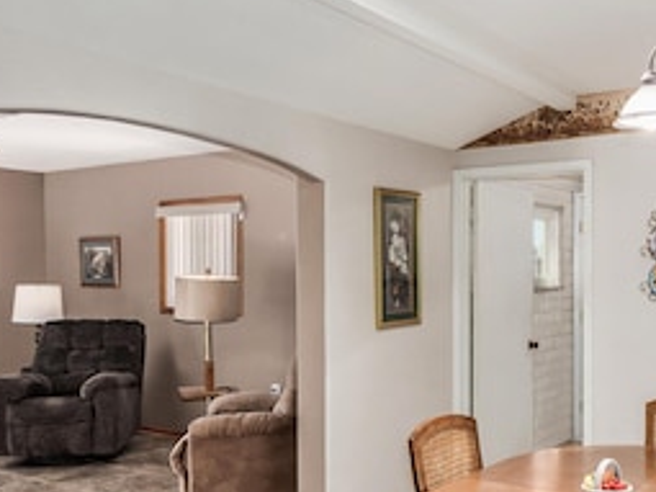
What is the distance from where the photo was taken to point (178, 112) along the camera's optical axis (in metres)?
3.39

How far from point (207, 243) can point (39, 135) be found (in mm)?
1506

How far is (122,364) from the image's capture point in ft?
22.7

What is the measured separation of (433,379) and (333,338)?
0.94m

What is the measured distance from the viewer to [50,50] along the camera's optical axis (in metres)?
2.96

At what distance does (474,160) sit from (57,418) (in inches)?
138

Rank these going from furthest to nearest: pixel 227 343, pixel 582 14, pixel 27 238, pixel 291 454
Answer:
pixel 27 238, pixel 227 343, pixel 291 454, pixel 582 14

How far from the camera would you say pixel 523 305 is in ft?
17.9

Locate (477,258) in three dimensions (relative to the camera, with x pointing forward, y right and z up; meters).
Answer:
(4.98, 0.93, -0.08)

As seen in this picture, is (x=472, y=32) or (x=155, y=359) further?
(x=155, y=359)

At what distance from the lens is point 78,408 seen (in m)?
6.21

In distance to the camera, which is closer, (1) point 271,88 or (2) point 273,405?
(1) point 271,88

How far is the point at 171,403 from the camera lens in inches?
288

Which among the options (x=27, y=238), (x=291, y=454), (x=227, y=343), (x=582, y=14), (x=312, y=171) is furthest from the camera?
(x=27, y=238)

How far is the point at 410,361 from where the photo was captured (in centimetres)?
462

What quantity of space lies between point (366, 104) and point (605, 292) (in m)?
1.63

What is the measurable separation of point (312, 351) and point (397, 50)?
1.53m

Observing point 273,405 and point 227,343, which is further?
point 227,343

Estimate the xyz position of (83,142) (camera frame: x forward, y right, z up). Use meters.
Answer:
(6.63, -1.79, 0.75)

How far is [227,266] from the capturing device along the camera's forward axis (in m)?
6.95

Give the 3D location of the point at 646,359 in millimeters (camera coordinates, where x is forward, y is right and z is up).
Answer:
(4147, 1697, -599)

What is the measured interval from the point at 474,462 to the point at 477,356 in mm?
2130

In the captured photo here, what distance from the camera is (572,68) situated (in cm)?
395
